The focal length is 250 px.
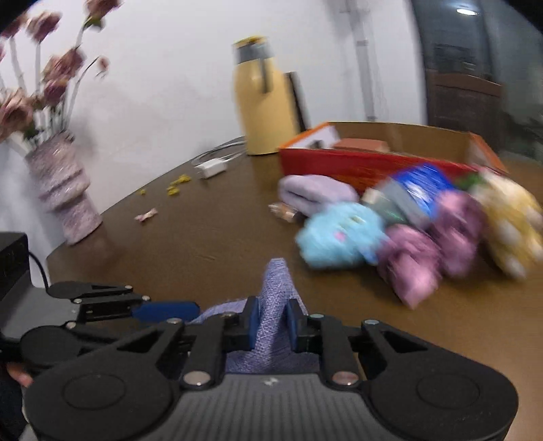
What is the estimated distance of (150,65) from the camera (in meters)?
0.553

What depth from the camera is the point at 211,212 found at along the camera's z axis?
1.321 ft

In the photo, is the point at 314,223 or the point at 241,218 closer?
the point at 314,223

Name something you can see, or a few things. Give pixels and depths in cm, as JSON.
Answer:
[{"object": "cloth", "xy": [275, 305], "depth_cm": 13.3}]

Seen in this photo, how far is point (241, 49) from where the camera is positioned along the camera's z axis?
476mm

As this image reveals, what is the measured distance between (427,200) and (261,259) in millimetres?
184

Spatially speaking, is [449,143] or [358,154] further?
[449,143]

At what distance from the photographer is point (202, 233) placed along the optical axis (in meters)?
0.353

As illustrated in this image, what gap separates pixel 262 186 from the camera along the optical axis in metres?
0.448

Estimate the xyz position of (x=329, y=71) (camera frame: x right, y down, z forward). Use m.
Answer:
(0.395, -1.212, 1.425)

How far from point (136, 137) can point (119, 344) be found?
72.7 cm

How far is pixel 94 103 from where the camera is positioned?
1.523 ft

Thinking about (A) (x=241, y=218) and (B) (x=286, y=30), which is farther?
(B) (x=286, y=30)

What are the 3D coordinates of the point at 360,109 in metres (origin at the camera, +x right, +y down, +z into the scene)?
(0.697, -1.079, 1.714)

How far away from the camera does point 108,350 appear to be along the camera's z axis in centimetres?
6.0

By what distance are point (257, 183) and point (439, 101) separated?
113.5 cm

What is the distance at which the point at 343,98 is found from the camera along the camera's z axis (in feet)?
5.462

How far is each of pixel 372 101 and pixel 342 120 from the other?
28.5 centimetres
